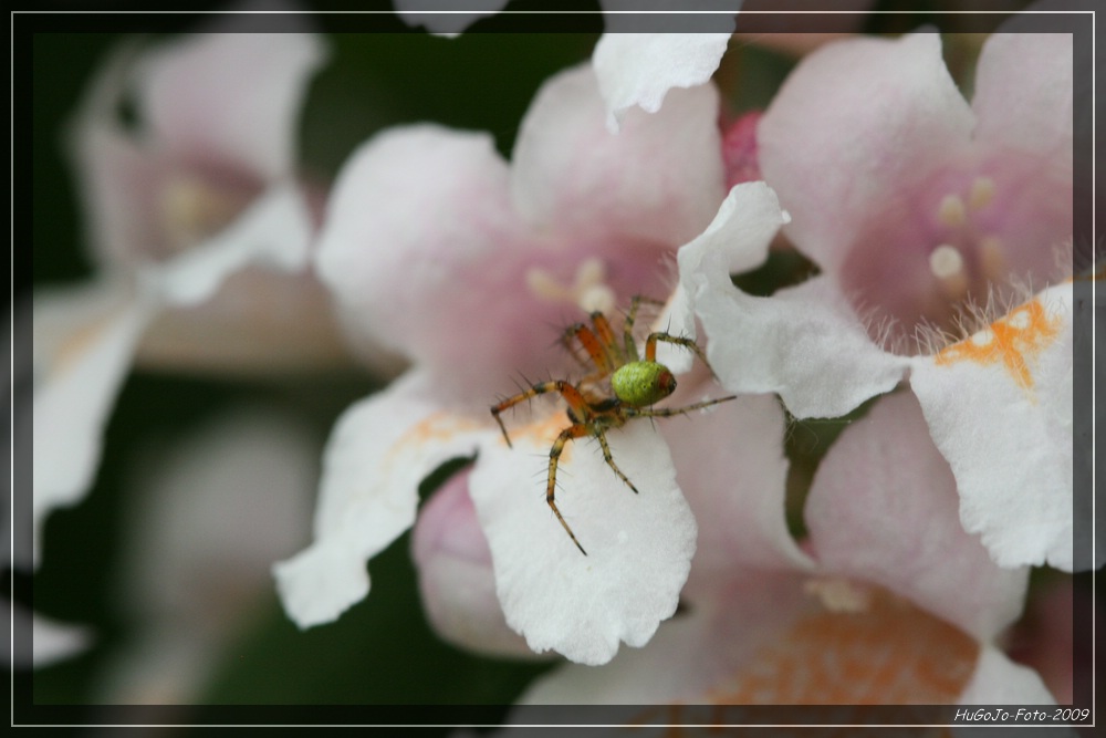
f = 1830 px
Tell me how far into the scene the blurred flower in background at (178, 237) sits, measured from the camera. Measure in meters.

Approximately 0.098 m.

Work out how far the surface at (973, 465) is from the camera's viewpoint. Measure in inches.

Approximately 2.3 in.

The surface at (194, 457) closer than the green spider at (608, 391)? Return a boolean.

False

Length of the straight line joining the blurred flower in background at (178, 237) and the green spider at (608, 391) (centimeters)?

Approximately 3.7 cm.

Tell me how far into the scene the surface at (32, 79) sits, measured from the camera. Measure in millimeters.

Approximately 96 mm.

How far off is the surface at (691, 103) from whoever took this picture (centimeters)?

Approximately 6.6 cm.

